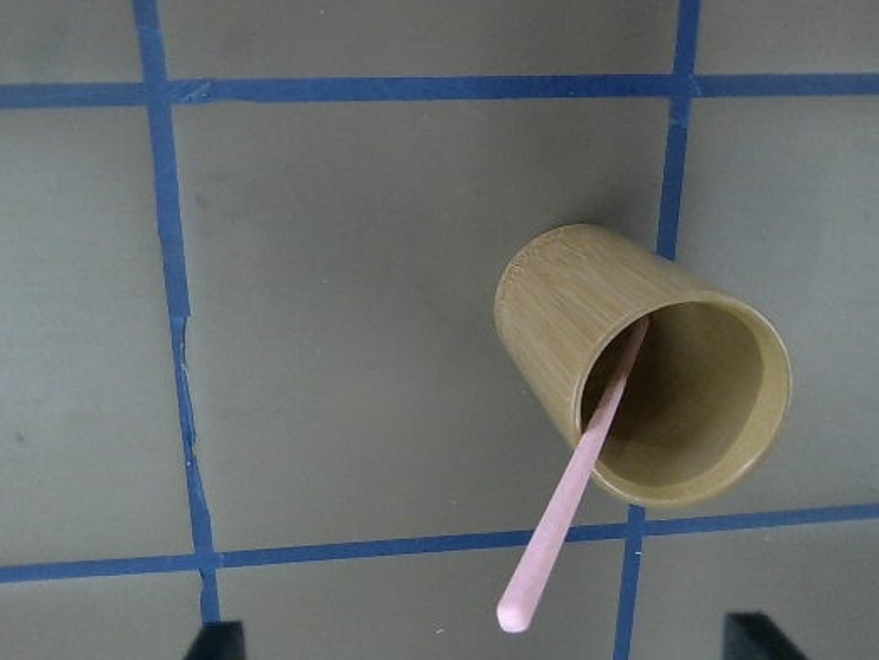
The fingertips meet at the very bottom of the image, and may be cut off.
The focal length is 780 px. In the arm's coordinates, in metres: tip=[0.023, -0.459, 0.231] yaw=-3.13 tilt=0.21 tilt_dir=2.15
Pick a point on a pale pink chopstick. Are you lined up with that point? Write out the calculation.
Pale pink chopstick: at (524, 590)
Going straight down, the gripper lands at: (390, 334)
Gap right in the image ~ 0.018 m
Gap up in the image ~ -0.013 m
Image right, in the arm's axes = (cos(yaw), sin(yaw)) = (cos(-3.13), sin(-3.13)) = (-1.000, -0.012)
Image up, in the arm's axes = (-sin(yaw), cos(yaw)) = (0.012, -1.000)
Move = gap right * image right + gap up * image up = 0.018 * (-1.000, -0.012) + (-0.013) * (0.012, -1.000) = (-0.018, 0.013) m
New position = tip + move = (0.023, -0.459) + (-0.018, 0.013) = (0.005, -0.446) m
Distance to move = sqrt((-0.018)**2 + 0.013**2) = 0.022 m
Lined up (within 0.02 m)? 0.022 >= 0.02, so no
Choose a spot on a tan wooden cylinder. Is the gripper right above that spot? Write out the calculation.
Tan wooden cylinder: at (704, 408)
Going straight down, the gripper lands at: (390, 334)
Gap right in the image ~ 0.119 m
Gap up in the image ~ -0.013 m
Image right, in the arm's axes = (cos(yaw), sin(yaw)) = (cos(-3.13), sin(-3.13)) = (-1.000, -0.012)
Image up, in the arm's axes = (-sin(yaw), cos(yaw)) = (0.012, -1.000)
Move = gap right * image right + gap up * image up = 0.119 * (-1.000, -0.012) + (-0.013) * (0.012, -1.000) = (-0.119, 0.012) m
New position = tip + move = (0.023, -0.459) + (-0.119, 0.012) = (-0.096, -0.447) m
Distance to move = sqrt((-0.119)**2 + 0.012**2) = 0.120 m
Lined up (within 0.02 m)? 0.120 >= 0.02, so no
